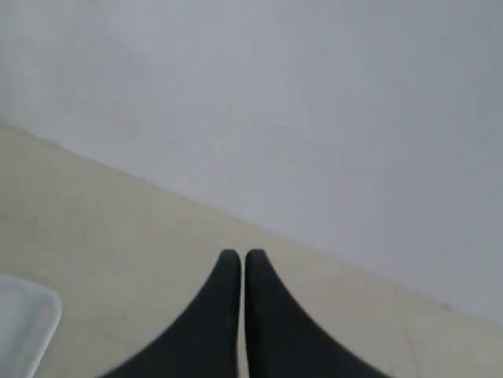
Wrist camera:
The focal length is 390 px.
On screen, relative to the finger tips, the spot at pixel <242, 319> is lower.
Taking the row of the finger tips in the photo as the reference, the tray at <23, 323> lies below it.
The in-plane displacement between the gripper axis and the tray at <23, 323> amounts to 0.215 metres left and 0.194 metres down.
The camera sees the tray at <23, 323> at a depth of 0.375 metres.
